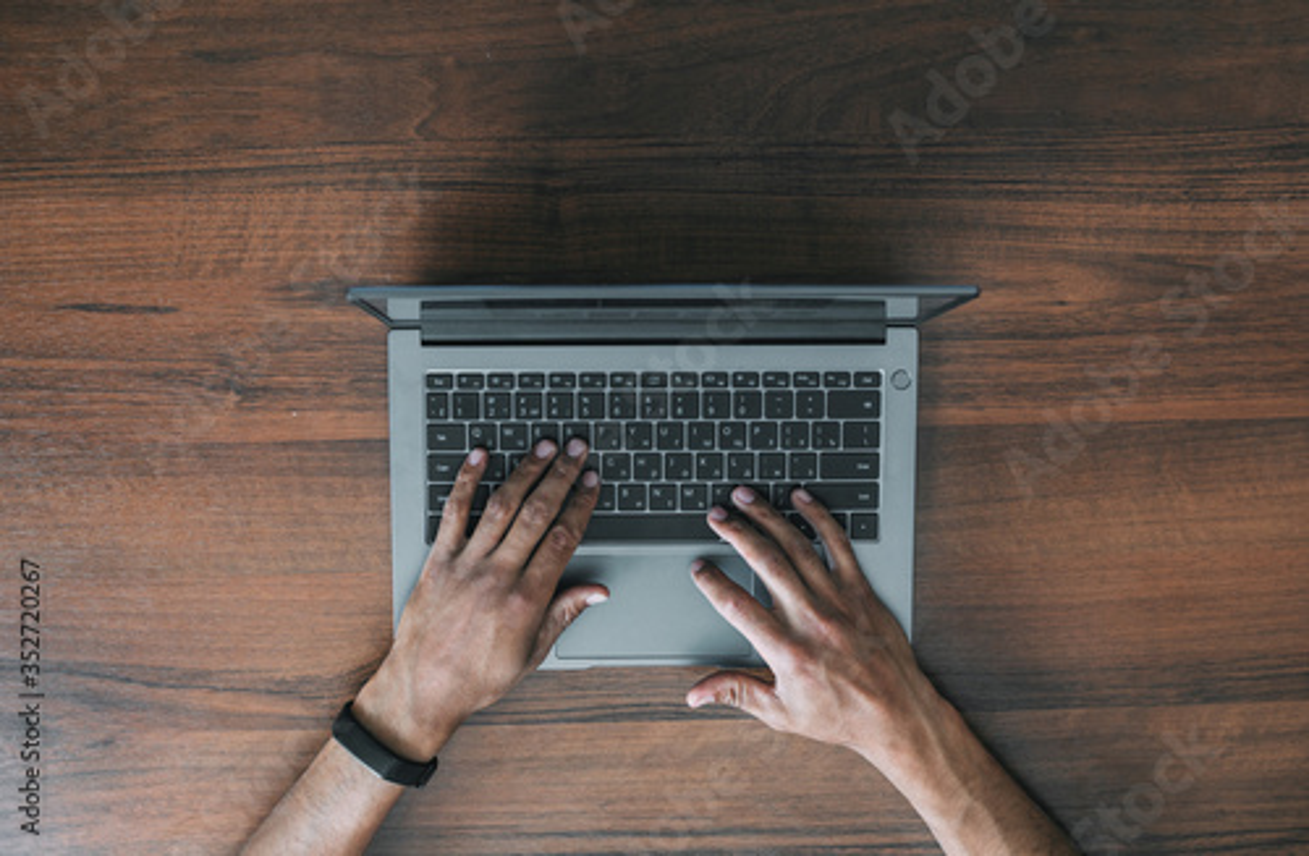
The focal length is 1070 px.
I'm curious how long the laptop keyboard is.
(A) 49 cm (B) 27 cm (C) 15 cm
B
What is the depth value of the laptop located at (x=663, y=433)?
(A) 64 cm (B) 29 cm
A
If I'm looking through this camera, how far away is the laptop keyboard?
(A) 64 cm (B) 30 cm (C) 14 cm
A
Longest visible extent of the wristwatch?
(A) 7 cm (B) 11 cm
A
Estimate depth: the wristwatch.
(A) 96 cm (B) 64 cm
B
